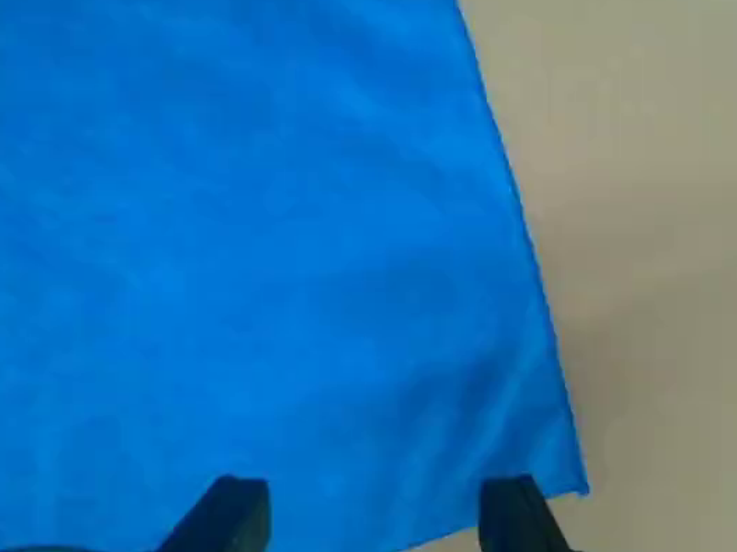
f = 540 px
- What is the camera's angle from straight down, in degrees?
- Roughly 9 degrees
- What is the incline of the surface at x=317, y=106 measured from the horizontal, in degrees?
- Roughly 0 degrees
